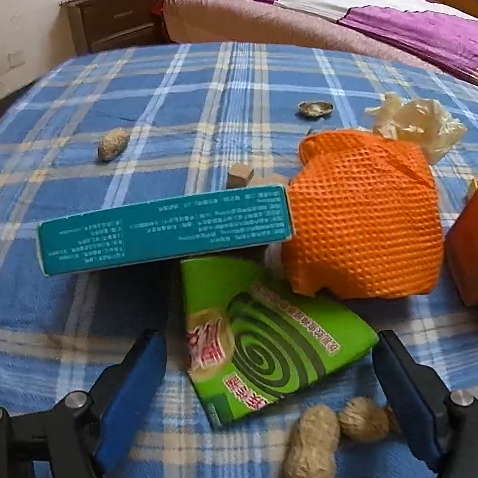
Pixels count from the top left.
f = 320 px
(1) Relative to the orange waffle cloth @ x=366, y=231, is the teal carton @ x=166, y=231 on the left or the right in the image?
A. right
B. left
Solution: B.
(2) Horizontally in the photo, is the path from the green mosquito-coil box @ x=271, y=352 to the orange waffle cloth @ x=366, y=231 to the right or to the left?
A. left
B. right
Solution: B.
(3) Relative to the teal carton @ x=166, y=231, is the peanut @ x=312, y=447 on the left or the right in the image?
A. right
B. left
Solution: A.
